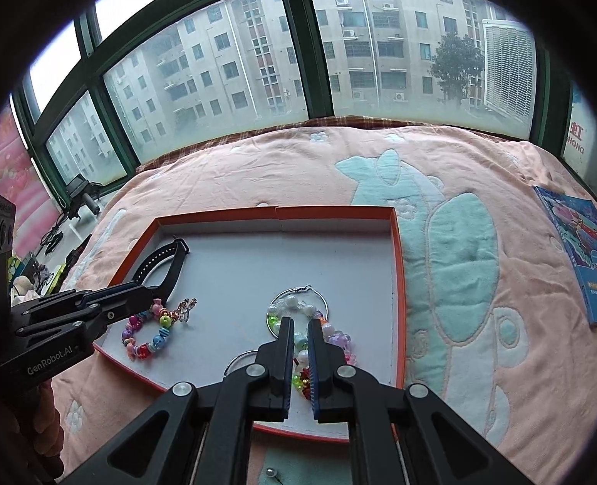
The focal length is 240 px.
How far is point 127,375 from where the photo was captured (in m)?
0.154

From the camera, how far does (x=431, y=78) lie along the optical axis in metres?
0.364

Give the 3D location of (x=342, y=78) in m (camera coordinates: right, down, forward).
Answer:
(0.092, -0.353, 0.411)

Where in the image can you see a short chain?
(185, 305)

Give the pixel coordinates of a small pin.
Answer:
(273, 474)

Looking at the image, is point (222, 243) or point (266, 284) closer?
point (266, 284)

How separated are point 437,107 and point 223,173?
1.599 ft

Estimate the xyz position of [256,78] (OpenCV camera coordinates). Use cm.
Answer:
(-9.4, -37.5, 43.9)

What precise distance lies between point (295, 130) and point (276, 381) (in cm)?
48.0

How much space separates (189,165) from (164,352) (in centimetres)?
42.9

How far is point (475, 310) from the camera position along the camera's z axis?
14.5 centimetres

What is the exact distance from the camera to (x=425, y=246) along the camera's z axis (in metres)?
0.203

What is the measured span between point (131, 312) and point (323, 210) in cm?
18.7

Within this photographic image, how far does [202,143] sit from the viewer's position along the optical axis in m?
0.554

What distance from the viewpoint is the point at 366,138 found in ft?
1.294

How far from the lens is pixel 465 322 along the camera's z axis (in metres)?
0.141

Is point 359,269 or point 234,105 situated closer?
point 359,269

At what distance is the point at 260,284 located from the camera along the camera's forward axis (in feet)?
0.679
